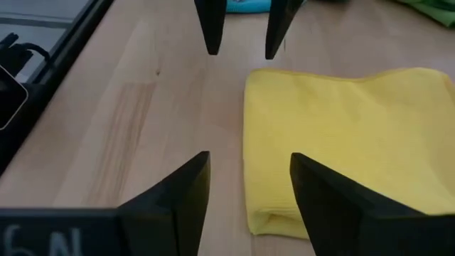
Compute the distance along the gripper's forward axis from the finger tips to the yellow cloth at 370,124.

about 10.8 cm

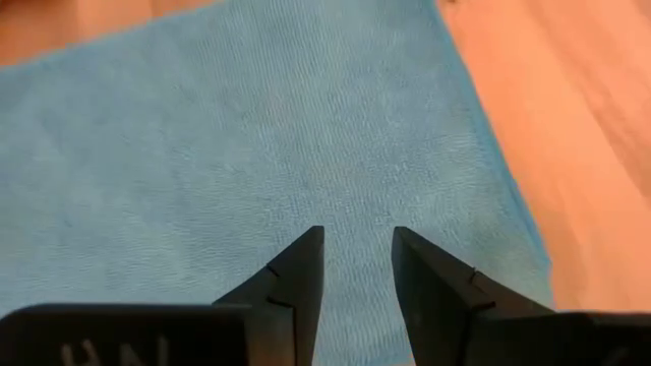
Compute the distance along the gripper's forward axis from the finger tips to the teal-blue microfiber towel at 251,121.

about 7.8 cm

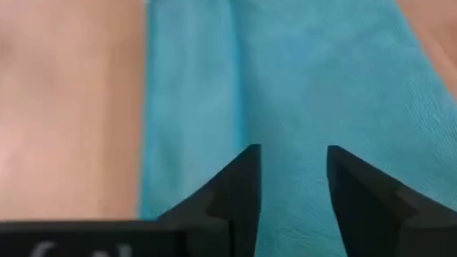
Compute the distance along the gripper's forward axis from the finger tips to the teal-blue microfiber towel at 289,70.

about 10.0 cm

